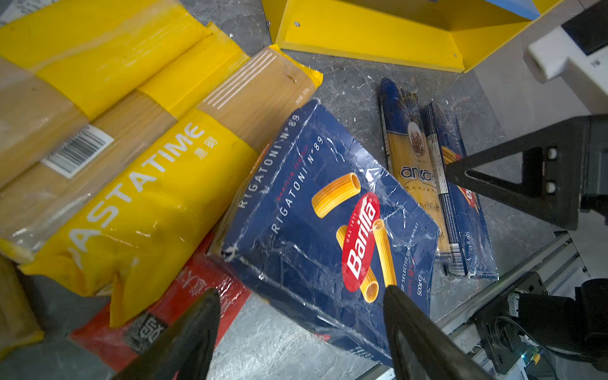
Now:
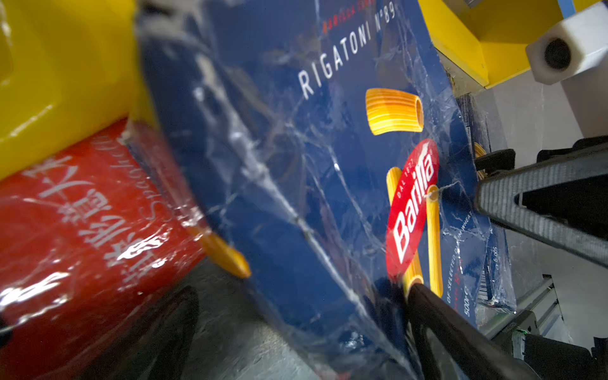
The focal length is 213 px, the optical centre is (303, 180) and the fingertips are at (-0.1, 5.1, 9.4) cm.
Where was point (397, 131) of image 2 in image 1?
[339, 204]
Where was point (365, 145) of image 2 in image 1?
[317, 227]
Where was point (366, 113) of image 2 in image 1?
[314, 210]
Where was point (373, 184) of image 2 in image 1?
[326, 245]
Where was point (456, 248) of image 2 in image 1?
[408, 252]
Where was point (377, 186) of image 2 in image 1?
[330, 244]
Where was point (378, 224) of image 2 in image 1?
[334, 264]
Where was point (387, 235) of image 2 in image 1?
[342, 267]
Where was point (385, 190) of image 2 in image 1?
[336, 243]
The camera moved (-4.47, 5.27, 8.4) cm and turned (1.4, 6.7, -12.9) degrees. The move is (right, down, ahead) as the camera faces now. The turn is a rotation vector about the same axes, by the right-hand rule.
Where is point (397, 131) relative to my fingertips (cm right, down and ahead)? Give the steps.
Same point in image 1: (339, 204)
Lens distortion: small
With the camera's turn undone = (339, 204) rotated by (-1.4, -6.7, 12.9) degrees = (307, 214)
Shift in x = 307 - 397 = -90 px
Pixels from centre = 307 - 303 = 4 px
Depth = (focal length × move right - pixels from centre × move ahead) / shift = (213 × (-4.47) - 4 × 8.4) / (-90) = (-952.11 - 33.6) / (-90) = -985.71 / (-90) = 11.0 cm
Right of the camera ≈ 4.8 cm
Down from the camera ≈ -2.3 cm
From the fingertips = (right, down, depth) - fingertips = (4.8, -2.3, 11.0) - (-0.1, 5.1, 9.4) = (4.9, -7.4, 1.6) cm
Would the fingertips close on that exact spot? no
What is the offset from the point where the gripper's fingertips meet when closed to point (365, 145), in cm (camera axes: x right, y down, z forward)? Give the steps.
Same point in image 1: (317, 227)
Lens distortion: small, but non-square pixels can throw off triangulation
Depth ≈ 8.1 cm
Right of the camera = (x - centre x) × depth / focal length = (365 - 303) × 8.1 / 213 = 2.4 cm
Down from the camera = (y - centre y) × depth / focal length = (145 - 180) × 8.1 / 213 = -1.3 cm
From the fingertips = (right, down, depth) - fingertips = (2.4, -1.3, 8.1) - (-0.1, 5.1, 9.4) = (2.5, -6.4, -1.3) cm
Would the fingertips close on that exact spot? no
